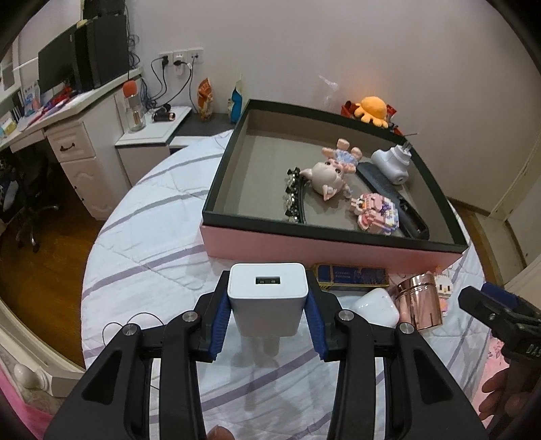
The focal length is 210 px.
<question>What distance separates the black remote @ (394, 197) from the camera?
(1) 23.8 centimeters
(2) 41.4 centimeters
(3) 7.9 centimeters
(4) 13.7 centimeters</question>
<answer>(1) 23.8 centimeters</answer>
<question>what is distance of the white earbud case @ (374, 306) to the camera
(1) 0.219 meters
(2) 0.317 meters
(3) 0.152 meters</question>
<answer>(3) 0.152 meters</answer>
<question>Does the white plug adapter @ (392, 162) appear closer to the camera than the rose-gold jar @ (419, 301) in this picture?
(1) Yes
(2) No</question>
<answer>(2) No</answer>
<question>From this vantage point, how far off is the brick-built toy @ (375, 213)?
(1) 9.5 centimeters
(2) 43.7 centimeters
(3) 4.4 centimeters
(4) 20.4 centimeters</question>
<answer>(4) 20.4 centimeters</answer>
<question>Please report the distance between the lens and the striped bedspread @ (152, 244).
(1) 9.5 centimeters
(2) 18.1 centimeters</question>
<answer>(2) 18.1 centimeters</answer>
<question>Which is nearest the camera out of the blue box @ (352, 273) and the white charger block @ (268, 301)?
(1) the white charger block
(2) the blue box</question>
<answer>(1) the white charger block</answer>
